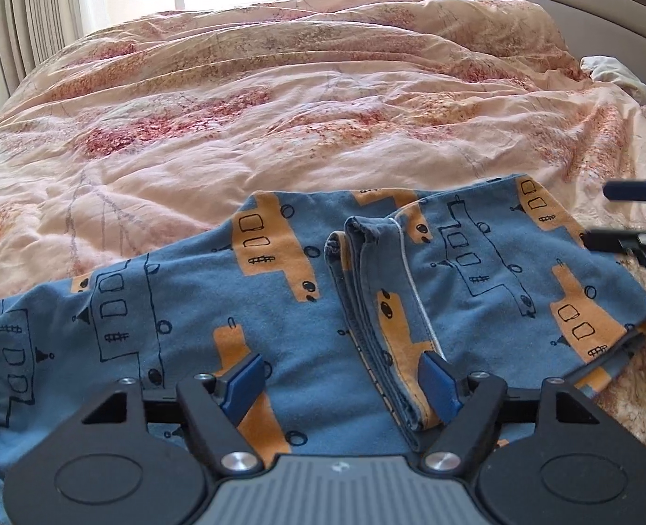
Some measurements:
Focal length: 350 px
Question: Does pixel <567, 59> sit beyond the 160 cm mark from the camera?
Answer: nope

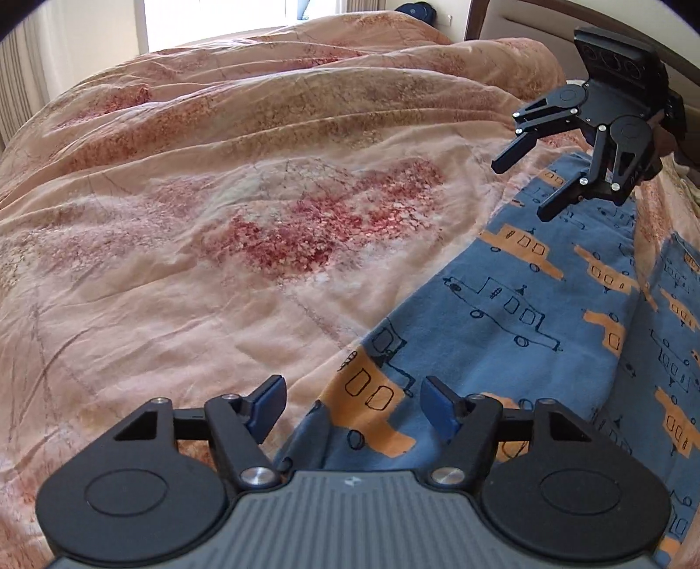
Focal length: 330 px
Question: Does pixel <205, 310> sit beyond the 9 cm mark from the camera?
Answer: yep

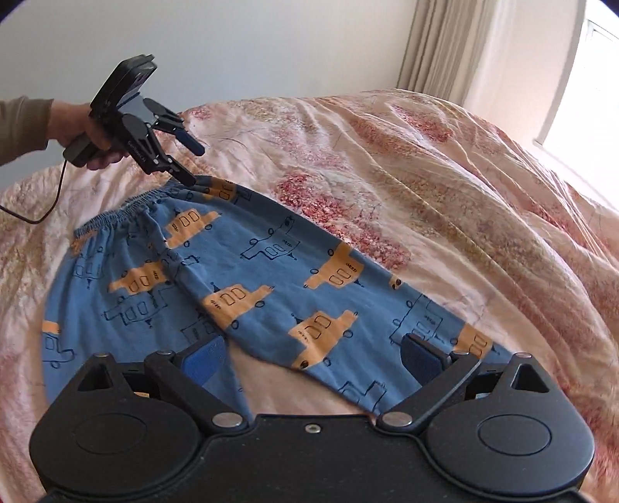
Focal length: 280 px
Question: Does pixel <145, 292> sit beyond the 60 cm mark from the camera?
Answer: nope

